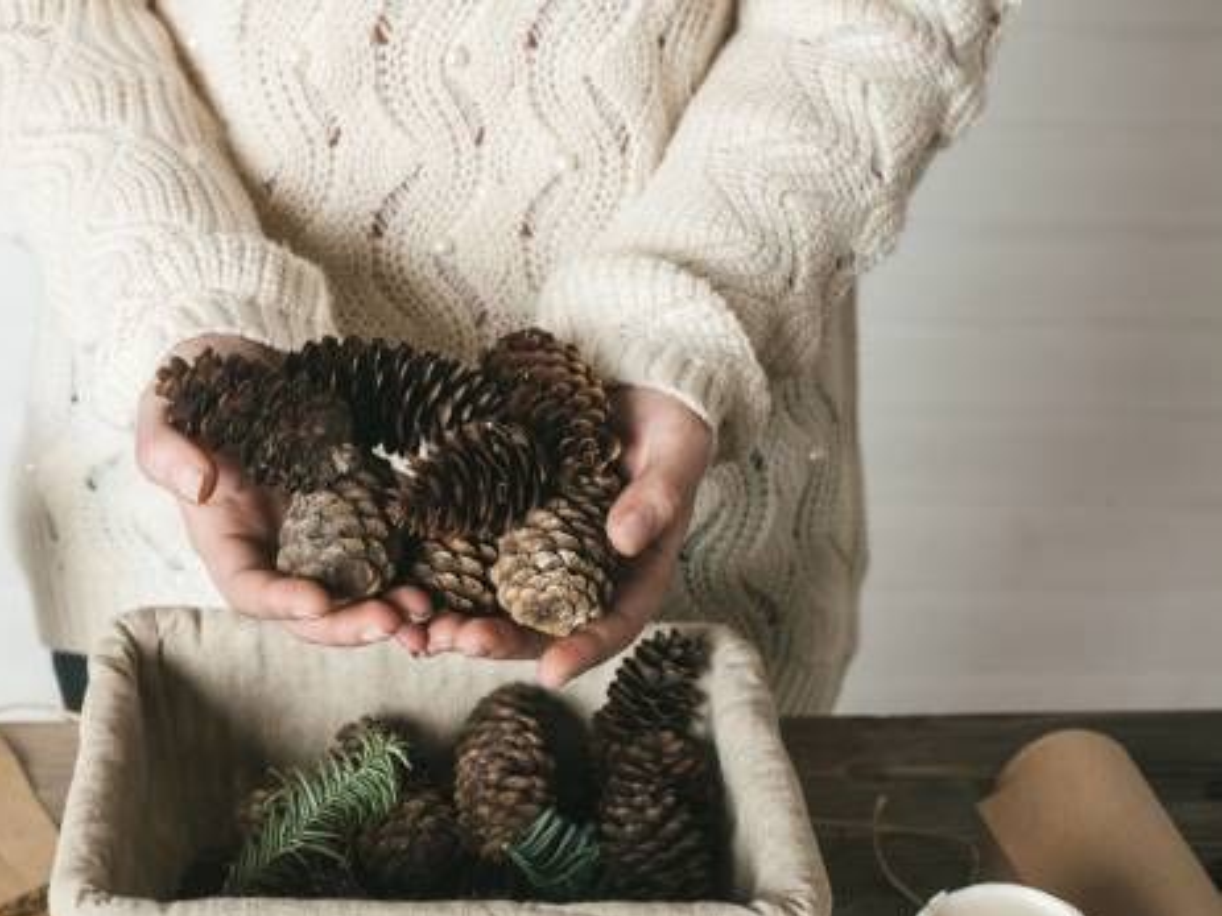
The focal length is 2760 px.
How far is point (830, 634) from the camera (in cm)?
135.7
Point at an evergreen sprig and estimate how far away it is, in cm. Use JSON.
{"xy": [320, 811], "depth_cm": 101.6}
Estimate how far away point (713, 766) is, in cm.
105.1
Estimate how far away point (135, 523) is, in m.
1.297
